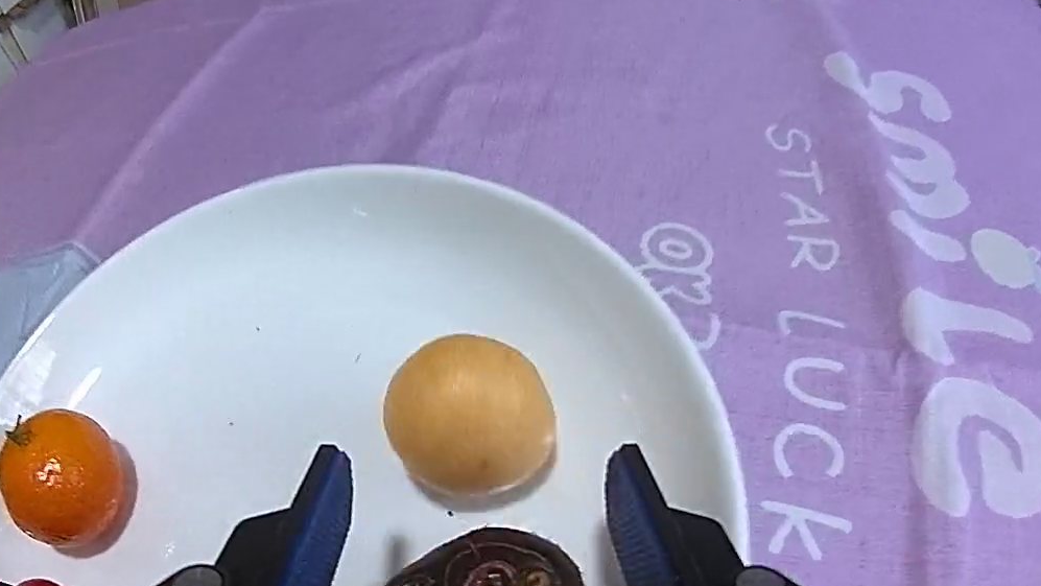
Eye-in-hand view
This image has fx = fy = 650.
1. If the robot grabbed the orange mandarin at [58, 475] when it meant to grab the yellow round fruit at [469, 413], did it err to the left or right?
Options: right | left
left
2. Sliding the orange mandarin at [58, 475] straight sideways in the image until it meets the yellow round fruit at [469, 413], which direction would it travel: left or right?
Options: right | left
right
